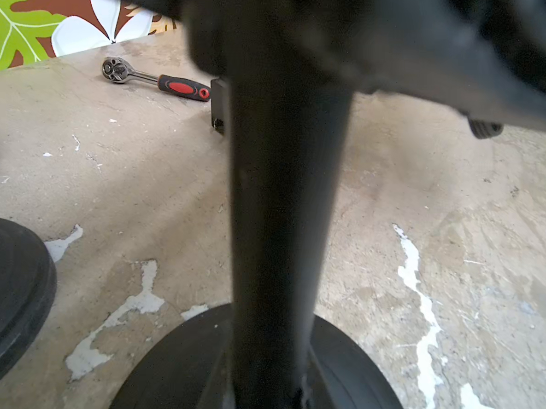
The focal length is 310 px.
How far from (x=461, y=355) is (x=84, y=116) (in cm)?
35.7

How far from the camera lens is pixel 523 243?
0.713 ft

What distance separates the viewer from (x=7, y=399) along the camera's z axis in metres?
0.125

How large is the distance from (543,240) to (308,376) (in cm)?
23.1

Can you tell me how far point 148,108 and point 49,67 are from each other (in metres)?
0.206

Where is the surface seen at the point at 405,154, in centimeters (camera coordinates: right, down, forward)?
(12.8, -4.6, 30.0)

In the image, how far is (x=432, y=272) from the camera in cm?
19.1

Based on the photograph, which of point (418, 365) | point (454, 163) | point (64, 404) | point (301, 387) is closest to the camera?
point (301, 387)

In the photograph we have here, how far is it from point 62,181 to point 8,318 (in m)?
0.121

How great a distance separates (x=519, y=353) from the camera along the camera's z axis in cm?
15.8

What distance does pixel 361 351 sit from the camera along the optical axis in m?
0.141

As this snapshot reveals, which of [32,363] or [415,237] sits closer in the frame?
[32,363]

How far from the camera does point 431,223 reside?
0.225m

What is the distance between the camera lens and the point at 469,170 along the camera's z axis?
0.285m

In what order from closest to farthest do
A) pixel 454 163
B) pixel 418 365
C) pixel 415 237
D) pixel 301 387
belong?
pixel 301 387 → pixel 418 365 → pixel 415 237 → pixel 454 163

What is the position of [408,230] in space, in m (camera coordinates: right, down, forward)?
(0.094, 0.016, 0.217)

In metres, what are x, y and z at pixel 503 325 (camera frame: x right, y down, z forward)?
(0.121, 0.059, 0.168)

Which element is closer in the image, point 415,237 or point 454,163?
point 415,237

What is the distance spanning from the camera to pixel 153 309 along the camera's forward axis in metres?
0.158

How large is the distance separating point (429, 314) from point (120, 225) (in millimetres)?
189

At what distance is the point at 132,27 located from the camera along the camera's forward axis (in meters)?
0.597

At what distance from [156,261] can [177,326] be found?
52mm

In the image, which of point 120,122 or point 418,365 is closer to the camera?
point 418,365
